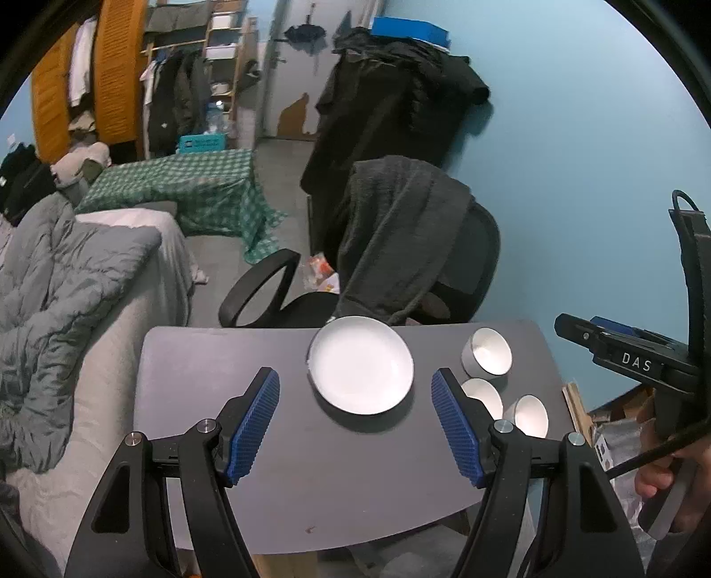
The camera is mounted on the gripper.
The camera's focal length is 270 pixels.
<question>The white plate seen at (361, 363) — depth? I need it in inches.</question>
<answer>Around 17.3in</answer>
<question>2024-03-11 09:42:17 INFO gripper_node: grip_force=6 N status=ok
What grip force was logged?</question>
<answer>6 N</answer>
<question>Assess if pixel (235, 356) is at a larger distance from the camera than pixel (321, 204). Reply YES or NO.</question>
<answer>NO</answer>
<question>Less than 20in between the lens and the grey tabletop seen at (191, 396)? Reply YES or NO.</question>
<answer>YES</answer>
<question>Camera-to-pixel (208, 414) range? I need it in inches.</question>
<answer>Around 13.2in</answer>
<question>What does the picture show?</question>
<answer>A wide-angle view of a bedroom with a plate and three cups on a grey table, an office chair behind it, a bed to the left, and black and blue gripper fingers in front.</answer>
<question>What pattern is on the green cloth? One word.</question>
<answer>Checkered</answer>
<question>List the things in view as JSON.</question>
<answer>["plate", "cups", "table", "office chair", "grey cloth", "bed", "grey blanket", "green cloth", "hanging clothes", "blue box", "door", "gripper fingers", "hand"]</answer>
